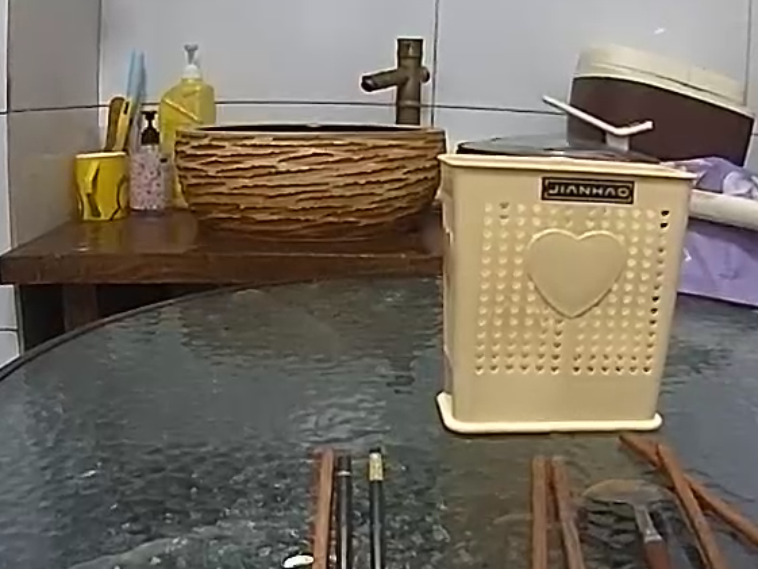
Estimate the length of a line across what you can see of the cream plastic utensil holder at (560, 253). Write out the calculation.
Physical span ≈ 13.9 cm
Opposite edges: (443, 292), (676, 295)
Span in the image = √((676 − 443)² + (295 − 292)²) = 233 px
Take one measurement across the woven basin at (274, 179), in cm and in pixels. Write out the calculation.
Physical span ≈ 14.4 cm
Opposite edges: (309, 125), (309, 237)
Span in the image = 237 − 125 = 112 px
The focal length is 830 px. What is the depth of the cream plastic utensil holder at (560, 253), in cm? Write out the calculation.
Depth = focal length × physical span ÷ span in the image = 830 × 13.9 ÷ 233 = 49.5 cm
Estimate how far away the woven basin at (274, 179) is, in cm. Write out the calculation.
Depth = focal length × physical span ÷ span in the image = 830 × 14.4 ÷ 112 = 106.7 cm
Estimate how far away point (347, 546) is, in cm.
35.6
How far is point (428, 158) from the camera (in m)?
1.102
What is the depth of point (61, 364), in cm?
59.4
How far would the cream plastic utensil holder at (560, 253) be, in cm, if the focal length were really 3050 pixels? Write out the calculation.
Depth = focal length × physical span ÷ span in the image = 3050 × 13.9 ÷ 233 = 182.0 cm
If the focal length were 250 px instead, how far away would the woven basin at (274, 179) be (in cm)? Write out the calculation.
Depth = focal length × physical span ÷ span in the image = 250 × 14.4 ÷ 112 = 32.1 cm
